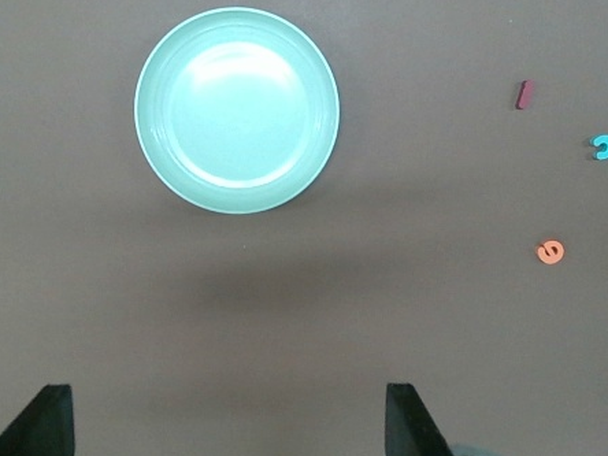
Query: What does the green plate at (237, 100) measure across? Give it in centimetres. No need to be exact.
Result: 20 centimetres.
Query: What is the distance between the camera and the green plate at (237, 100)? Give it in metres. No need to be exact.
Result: 0.53 metres.
